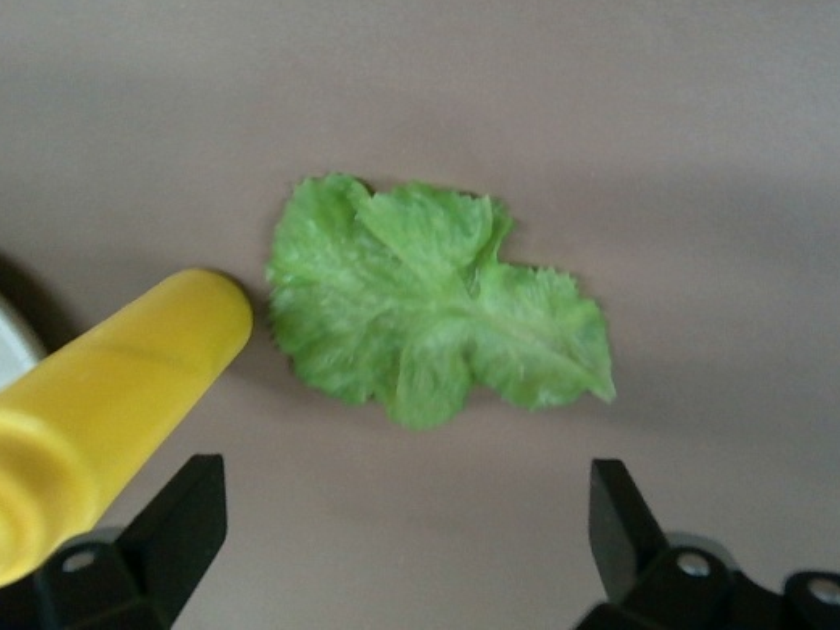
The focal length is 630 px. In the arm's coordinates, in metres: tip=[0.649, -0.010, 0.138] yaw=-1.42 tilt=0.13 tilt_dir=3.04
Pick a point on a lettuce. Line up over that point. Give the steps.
Lettuce: at (426, 316)
Where the gripper would land: (435, 317)
Error right in the picture ≈ -0.004 m
Error up in the picture ≈ 0.001 m
Picture right, in the arm's axes = (cos(yaw), sin(yaw)) = (cos(-1.42), sin(-1.42)) = (0.150, -0.989)
Picture up, in the arm's axes = (-sin(yaw), cos(yaw)) = (0.989, 0.150)
Move = error right × picture right + error up × picture up = -0.004 × (0.150, -0.989) + 0.001 × (0.989, 0.150) = (0.000, 0.004) m
New position = tip + move = (0.649, -0.010) + (0.000, 0.004) = (0.649, -0.006) m
Length of the move = √(0.000² + 0.004²) = 0.004 m
Lined up already (within 0.02 m)? 0.004 < 0.02, so yes
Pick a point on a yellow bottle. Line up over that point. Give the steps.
Yellow bottle: at (87, 413)
Where the gripper would land: (435, 317)
Error right in the picture ≈ -0.093 m
Error up in the picture ≈ 0.010 m, after correcting for the viewing angle (in raw pixels, the point is below the landing spot)
Picture right, in the arm's axes = (cos(yaw), sin(yaw)) = (cos(-1.42), sin(-1.42)) = (0.150, -0.989)
Picture up, in the arm's axes = (-sin(yaw), cos(yaw)) = (0.989, 0.150)
Move = error right × picture right + error up × picture up = -0.093 × (0.150, -0.989) + 0.010 × (0.989, 0.150) = (-0.004, 0.093) m
New position = tip + move = (0.649, -0.010) + (-0.004, 0.093) = (0.645, 0.083) m
Length of the move = √((-0.004)² + 0.093²) = 0.093 m
Lined up already (within 0.02 m)? 0.093 ≥ 0.02, so no
